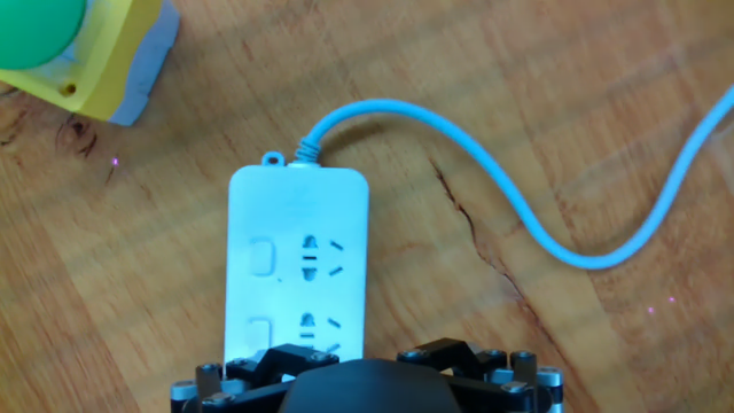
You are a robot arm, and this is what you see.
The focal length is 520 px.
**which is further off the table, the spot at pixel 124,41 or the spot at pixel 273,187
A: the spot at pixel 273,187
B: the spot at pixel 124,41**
B

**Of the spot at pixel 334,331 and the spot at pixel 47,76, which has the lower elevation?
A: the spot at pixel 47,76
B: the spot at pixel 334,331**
B

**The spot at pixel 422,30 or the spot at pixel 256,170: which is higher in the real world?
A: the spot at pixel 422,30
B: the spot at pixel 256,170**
B

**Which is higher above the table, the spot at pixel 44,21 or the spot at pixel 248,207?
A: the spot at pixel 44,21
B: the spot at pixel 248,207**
A

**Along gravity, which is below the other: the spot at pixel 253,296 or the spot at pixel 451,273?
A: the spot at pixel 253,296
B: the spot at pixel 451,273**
B

